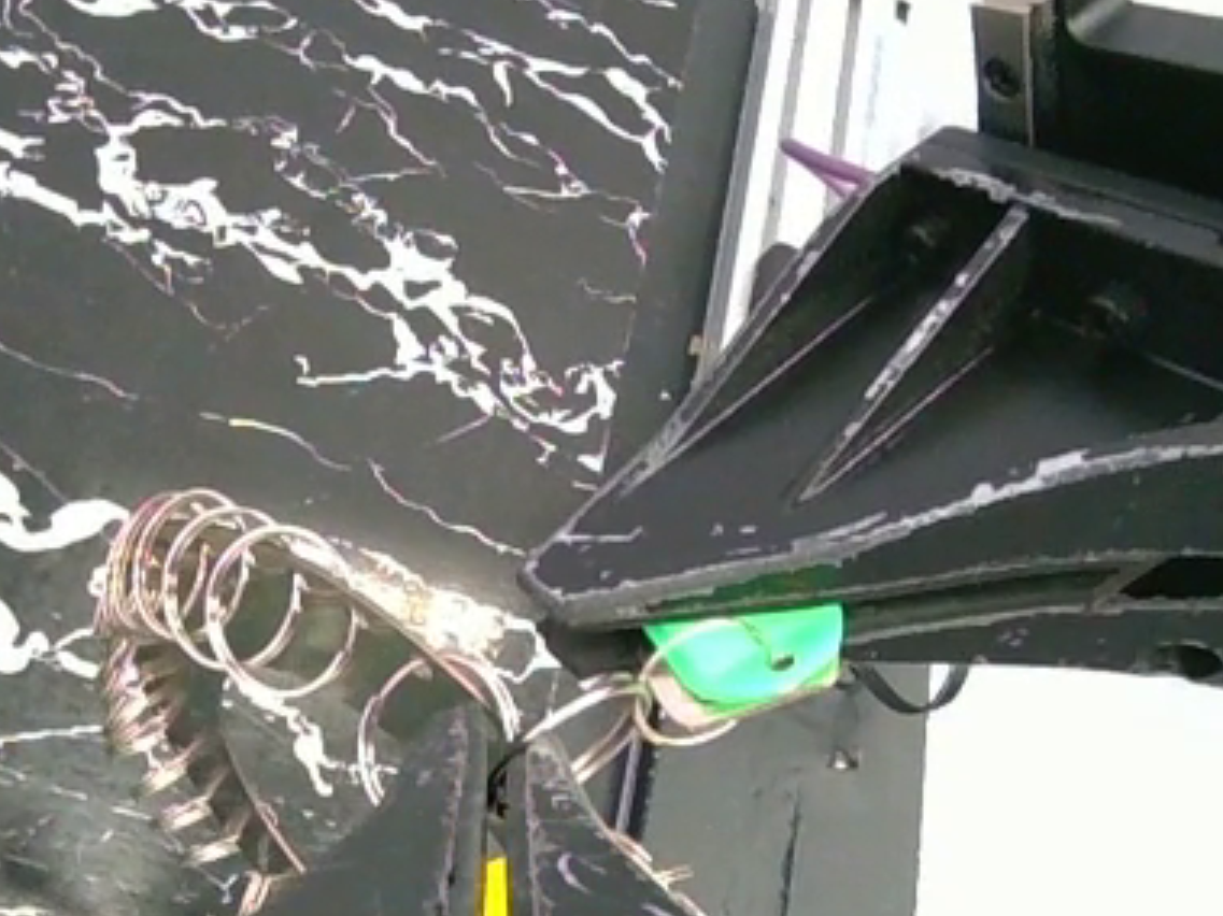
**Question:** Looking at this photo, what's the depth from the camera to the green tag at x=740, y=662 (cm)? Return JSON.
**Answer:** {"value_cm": 15.5}

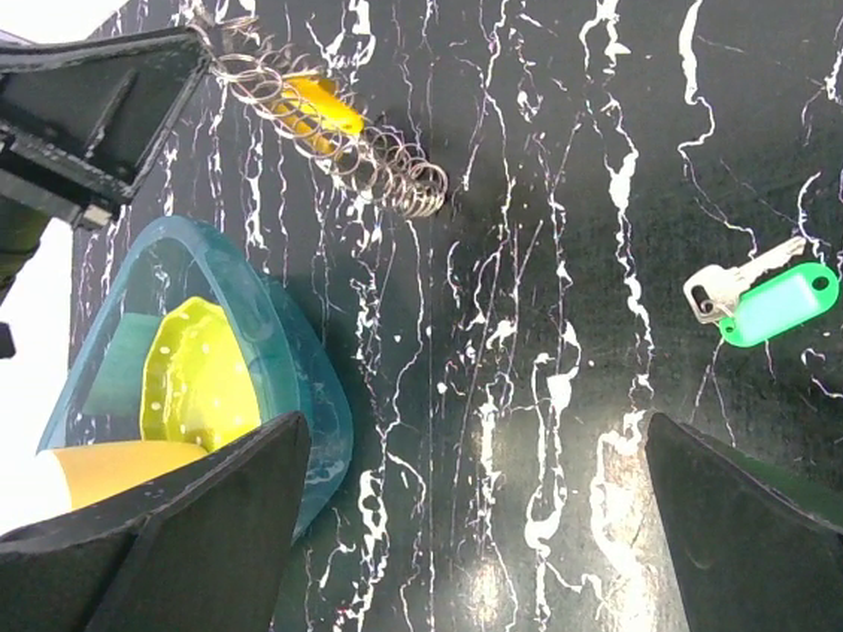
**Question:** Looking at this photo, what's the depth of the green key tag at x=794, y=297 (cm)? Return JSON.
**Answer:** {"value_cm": 23.9}

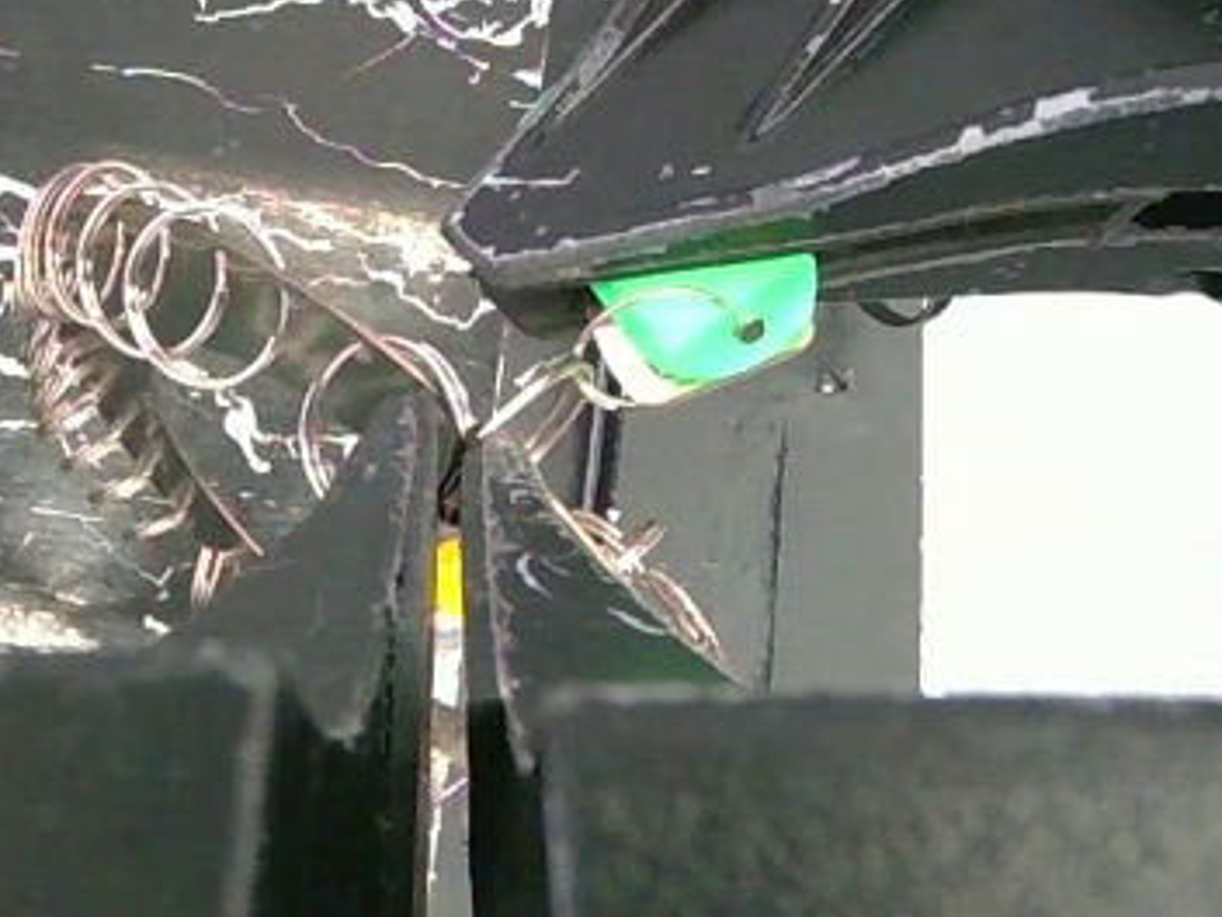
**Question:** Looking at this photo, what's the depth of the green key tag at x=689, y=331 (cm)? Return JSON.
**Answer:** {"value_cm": 14.8}

